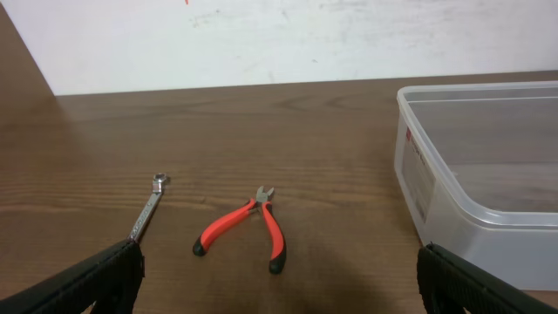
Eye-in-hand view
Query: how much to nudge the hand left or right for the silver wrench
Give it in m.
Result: left by 0.148
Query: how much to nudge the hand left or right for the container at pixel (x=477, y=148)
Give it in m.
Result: right by 0.233
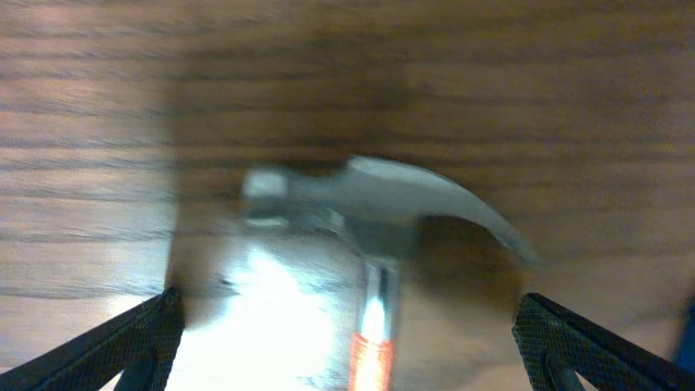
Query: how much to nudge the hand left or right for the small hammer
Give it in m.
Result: right by 0.006
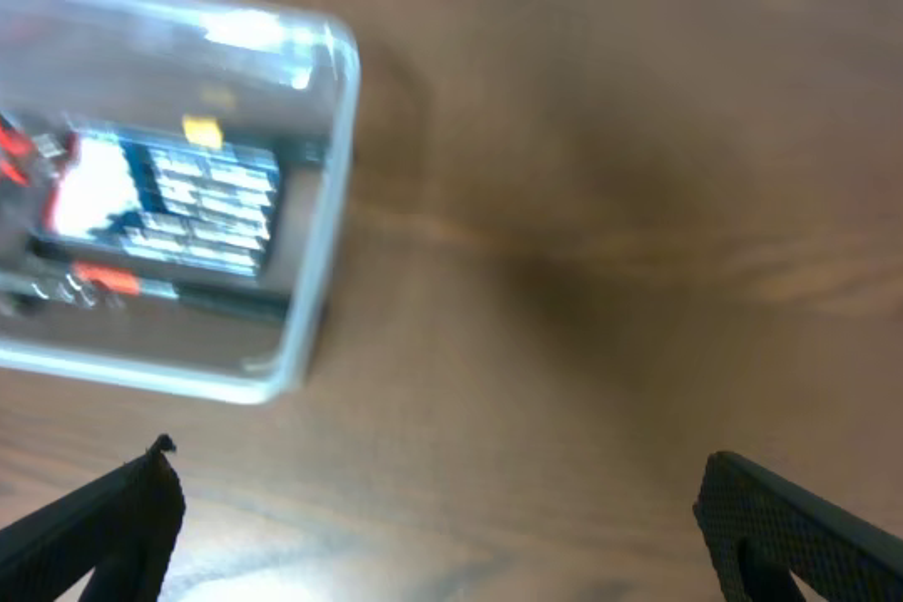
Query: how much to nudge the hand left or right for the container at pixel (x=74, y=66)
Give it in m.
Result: left by 0.208
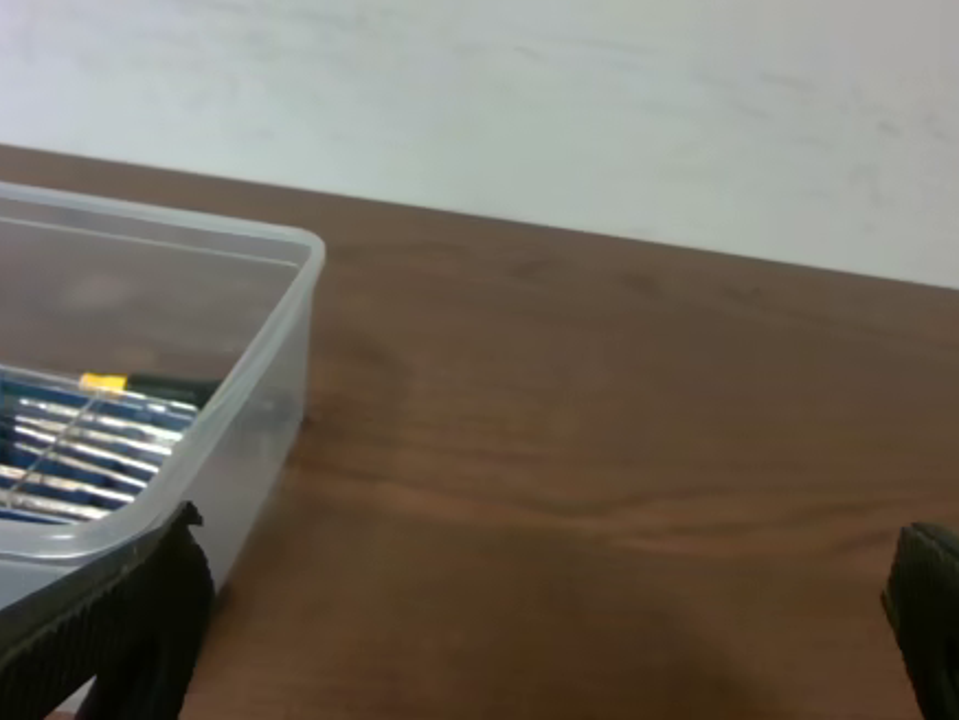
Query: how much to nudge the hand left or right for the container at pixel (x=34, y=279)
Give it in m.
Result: left by 0.236
